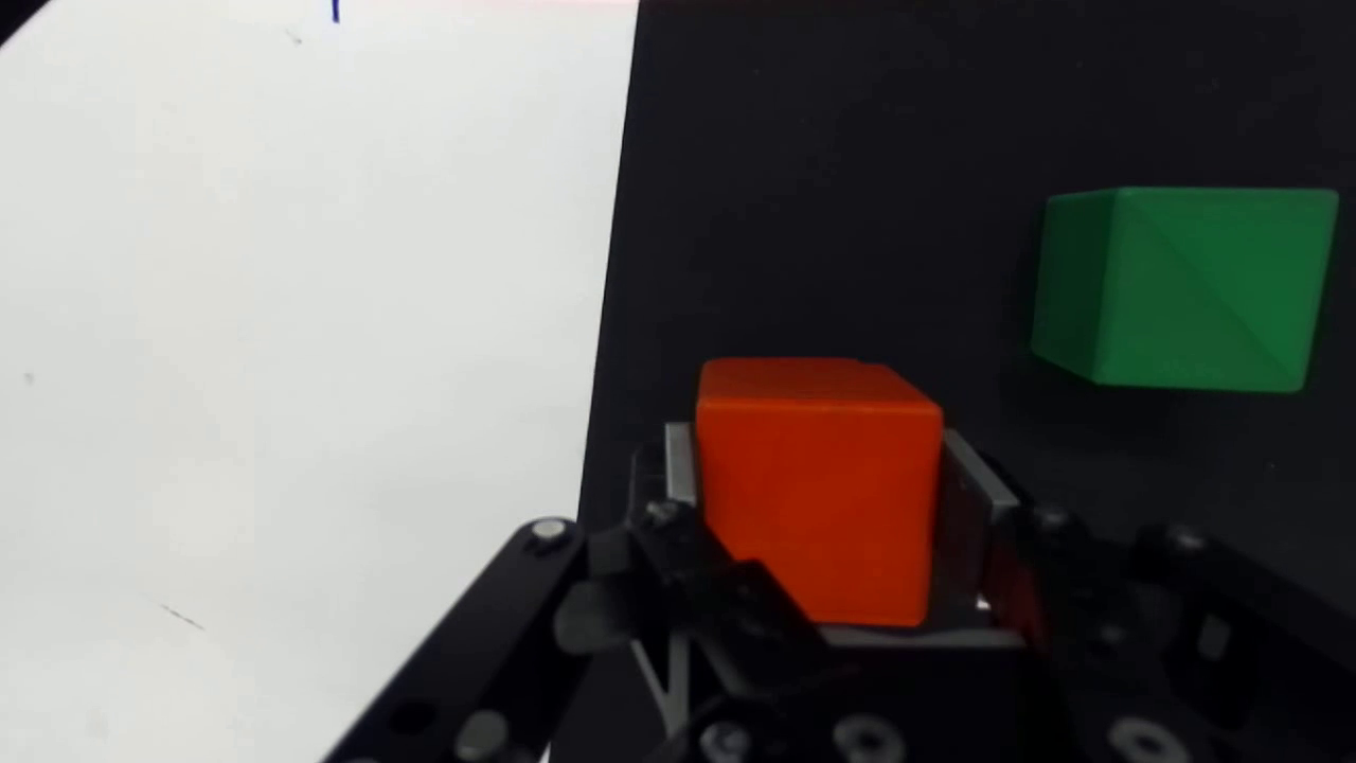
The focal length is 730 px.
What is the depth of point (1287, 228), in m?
0.174
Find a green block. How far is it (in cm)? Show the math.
Position in the image: (1208, 291)
Opposite edges: (1179, 389), (1188, 187)
Span in the image = √((1188 − 1179)² + (389 − 187)²) = 202 px
Physical span ≈ 5.0 cm
Distance = focal length × physical span ÷ span in the image = 730 × 5.0 ÷ 202 = 18.1 cm
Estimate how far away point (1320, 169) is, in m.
0.215
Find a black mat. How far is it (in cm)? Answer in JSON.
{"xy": [816, 159], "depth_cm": 23.4}
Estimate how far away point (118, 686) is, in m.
0.317
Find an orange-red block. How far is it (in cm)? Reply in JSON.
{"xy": [816, 498], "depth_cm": 16.0}
